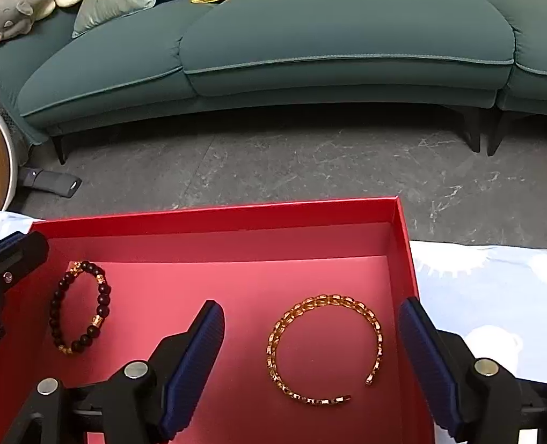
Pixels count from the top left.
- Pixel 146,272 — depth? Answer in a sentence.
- Pixel 146,272 is at a depth of 206 mm.
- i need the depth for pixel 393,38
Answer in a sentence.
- The distance from the camera to pixel 393,38 is 509 mm.
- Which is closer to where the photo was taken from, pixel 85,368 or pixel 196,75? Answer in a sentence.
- Comparing pixel 85,368 and pixel 196,75, the smaller distance from the camera belongs to pixel 85,368.
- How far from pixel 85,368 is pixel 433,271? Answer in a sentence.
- distance from pixel 433,271 to pixel 85,368 is roughly 219 mm
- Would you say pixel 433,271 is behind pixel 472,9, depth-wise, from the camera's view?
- Nope
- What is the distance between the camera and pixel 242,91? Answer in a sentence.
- The distance between the lens and pixel 242,91 is 669 mm.
